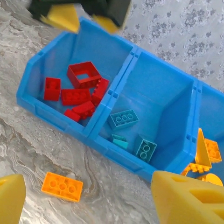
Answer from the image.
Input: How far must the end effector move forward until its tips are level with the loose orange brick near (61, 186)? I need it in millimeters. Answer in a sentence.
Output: The remaining forward travel before the fingers are even with the loose orange brick near (61, 186) is 150 millimeters.
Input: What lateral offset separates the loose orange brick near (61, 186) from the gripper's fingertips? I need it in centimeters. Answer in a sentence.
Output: To be in line with the loose orange brick near (61, 186), the fingertips should slide 4.1 centimeters to the left.
